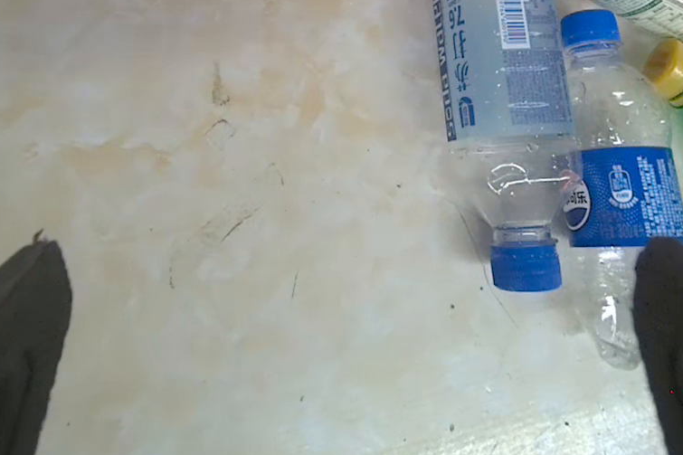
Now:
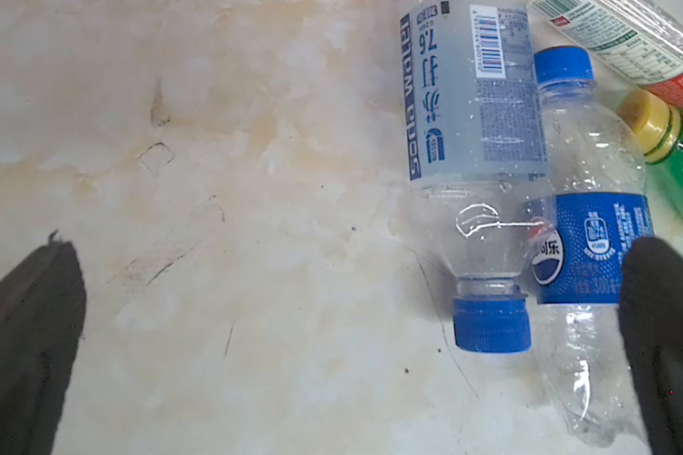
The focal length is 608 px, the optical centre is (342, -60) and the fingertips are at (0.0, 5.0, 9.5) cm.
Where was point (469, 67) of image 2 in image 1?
[495, 39]
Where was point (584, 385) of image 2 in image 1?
[611, 317]
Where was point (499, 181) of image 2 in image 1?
[527, 142]
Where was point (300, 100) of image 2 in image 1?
[344, 74]
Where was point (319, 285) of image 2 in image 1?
[371, 235]
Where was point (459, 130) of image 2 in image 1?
[488, 98]
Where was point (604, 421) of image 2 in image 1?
[630, 348]
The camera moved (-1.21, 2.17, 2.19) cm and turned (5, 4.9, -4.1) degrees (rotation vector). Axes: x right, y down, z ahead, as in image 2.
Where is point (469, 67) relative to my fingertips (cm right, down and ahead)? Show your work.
Same point in image 1: (495, 39)
Lens distortion: small
Without the rotation = (495, 39) rotated by (-5, -4.9, 4.1) degrees = (434, 101)
Shift in x = 434 - 469 = -35 px
Pixels from centre = 434 - 342 = 92 px
Depth = (focal length × move right - pixels from centre × move ahead) / shift = (608 × (-1.21) - 92 × 2.19) / (-35) = (-735.68 - 201.48) / (-35) = -937.16 / (-35) = 26.8 cm
Right of the camera ≈ 5.6 cm
Down from the camera ≈ 5.3 cm
Offset = (right, down, depth) - fingertips = (5.6, 5.3, 26.8) - (0.0, 5.0, 9.5) = (5.6, 0.3, 17.3) cm
Would the fingertips close on that exact spot? no
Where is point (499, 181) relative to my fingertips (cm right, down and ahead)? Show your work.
Same point in image 1: (527, 142)
Lens distortion: small
Without the rotation = (527, 142) rotated by (-5, -4.9, 4.1) degrees = (460, 209)
Shift in x = 460 - 499 = -39 px
Pixels from centre = 460 - 342 = 118 px
Depth = (focal length × move right - pixels from centre × move ahead) / shift = (608 × (-1.21) - 118 × 2.19) / (-39) = (-735.68 - 258.42) / (-39) = -994.1 / (-39) = 25.5 cm
Right of the camera ≈ 6.6 cm
Down from the camera ≈ 9.5 cm
Offset = (right, down, depth) - fingertips = (6.6, 9.5, 25.5) - (0.0, 5.0, 9.5) = (6.6, 4.5, 16.0) cm
Would the fingertips close on that exact spot? no
